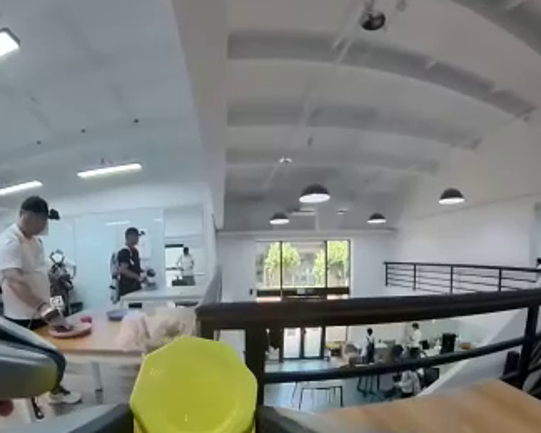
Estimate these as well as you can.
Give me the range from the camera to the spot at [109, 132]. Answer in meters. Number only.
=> 4.163
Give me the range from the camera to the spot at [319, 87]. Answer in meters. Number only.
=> 4.086
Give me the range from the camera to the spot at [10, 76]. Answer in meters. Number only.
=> 2.161
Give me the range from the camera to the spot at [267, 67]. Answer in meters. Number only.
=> 3.560
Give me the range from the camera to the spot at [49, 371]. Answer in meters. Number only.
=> 0.082
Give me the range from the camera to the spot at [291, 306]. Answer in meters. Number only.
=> 0.743
